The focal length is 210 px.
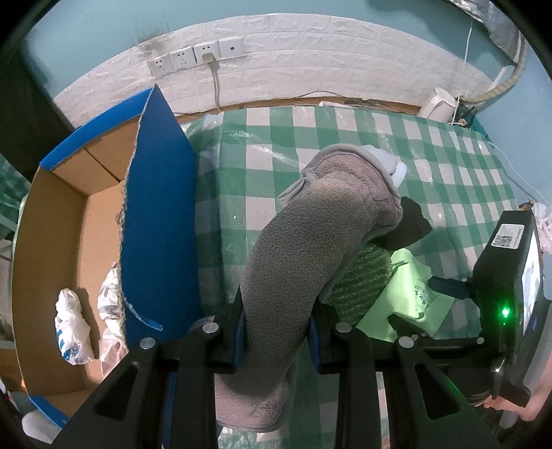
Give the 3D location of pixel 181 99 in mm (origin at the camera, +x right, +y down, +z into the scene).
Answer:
(-359, -513, 640)

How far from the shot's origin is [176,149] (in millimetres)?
172

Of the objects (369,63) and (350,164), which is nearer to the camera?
(350,164)

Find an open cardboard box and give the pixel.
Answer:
(52,221)

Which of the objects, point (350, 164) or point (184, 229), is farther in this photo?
point (184, 229)

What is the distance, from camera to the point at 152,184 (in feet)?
0.400

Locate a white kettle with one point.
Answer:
[438, 104]

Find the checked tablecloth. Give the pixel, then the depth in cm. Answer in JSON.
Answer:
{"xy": [248, 166], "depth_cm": 21.7}

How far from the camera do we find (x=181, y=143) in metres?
0.187

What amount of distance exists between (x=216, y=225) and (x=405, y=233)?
183 mm

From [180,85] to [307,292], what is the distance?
827 millimetres

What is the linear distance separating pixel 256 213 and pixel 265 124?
121 millimetres

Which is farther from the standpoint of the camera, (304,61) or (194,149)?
(304,61)

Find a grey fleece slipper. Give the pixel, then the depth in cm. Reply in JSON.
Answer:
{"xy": [311, 242], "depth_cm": 9.2}

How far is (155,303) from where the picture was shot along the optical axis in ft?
0.331

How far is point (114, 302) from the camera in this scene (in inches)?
5.19

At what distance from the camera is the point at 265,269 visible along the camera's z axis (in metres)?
0.092

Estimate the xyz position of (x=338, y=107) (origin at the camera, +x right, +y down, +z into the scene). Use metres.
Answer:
(0.088, -0.171, 0.244)

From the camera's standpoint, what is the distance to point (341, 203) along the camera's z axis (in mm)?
97

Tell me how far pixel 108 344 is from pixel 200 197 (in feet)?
0.569

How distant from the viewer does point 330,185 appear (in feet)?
0.328
